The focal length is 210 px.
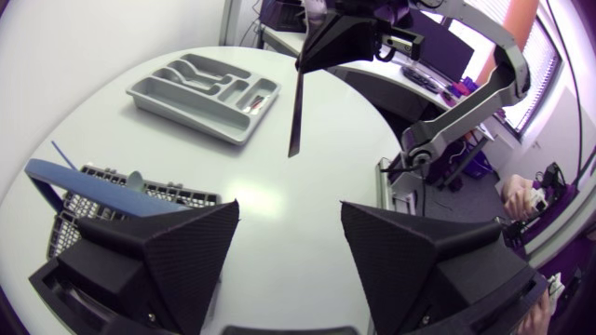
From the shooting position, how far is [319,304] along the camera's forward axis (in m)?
0.259

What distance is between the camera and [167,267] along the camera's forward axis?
4.5cm

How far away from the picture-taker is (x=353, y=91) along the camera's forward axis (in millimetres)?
787

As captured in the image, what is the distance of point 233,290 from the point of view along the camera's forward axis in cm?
24.8

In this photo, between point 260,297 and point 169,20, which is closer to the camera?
point 260,297

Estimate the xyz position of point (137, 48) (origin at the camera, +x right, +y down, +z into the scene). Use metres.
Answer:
(-0.579, -0.393, 0.579)

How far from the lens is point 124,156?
0.345 metres

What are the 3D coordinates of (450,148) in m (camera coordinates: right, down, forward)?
(1.264, -0.027, 1.308)

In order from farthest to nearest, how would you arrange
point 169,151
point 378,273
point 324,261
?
point 169,151 > point 324,261 > point 378,273

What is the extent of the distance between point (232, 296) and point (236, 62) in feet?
2.430

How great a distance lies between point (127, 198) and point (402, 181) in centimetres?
44.3

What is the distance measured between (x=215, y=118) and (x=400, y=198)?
0.459 meters

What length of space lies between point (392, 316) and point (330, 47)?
193 millimetres

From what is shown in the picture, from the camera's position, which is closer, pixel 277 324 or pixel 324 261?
pixel 277 324

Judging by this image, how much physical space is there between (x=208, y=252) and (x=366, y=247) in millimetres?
62

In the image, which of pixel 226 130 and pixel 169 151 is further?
pixel 226 130

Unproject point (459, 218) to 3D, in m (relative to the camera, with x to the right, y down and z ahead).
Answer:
(1.574, 0.614, 1.408)

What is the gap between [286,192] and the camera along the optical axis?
0.394 meters

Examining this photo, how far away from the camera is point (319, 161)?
473 mm

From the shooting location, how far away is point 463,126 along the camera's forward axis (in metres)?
0.302

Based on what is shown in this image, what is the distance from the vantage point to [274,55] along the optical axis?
2.825 ft

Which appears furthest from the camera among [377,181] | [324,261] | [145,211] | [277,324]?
[377,181]

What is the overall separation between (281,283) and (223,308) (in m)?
0.096
